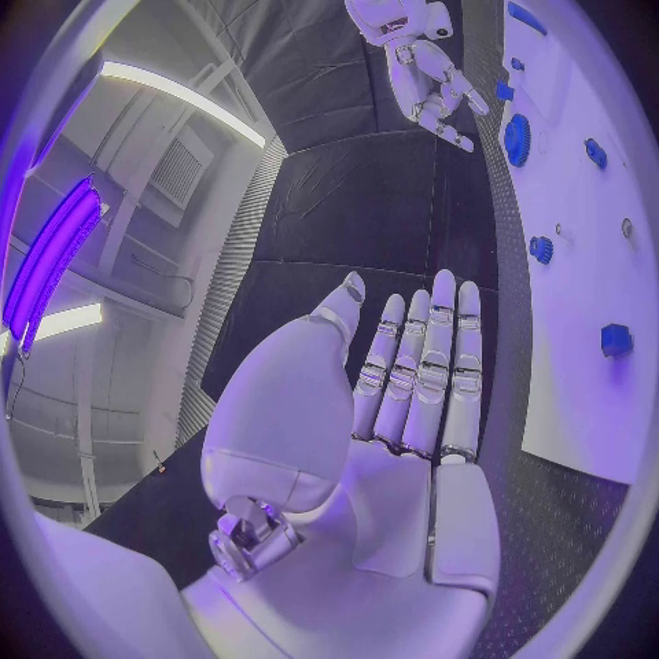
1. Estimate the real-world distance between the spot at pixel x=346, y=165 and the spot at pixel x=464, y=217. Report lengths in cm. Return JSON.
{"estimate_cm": 67}
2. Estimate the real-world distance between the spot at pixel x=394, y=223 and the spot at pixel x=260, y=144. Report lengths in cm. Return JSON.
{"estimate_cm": 167}
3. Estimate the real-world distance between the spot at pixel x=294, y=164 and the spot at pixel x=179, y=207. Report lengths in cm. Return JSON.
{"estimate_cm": 146}
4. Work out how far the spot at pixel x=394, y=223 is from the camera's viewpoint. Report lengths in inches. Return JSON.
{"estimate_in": 29}
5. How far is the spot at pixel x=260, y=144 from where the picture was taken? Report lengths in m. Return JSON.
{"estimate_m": 1.45}
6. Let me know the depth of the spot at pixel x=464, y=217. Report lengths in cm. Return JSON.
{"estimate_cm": 59}
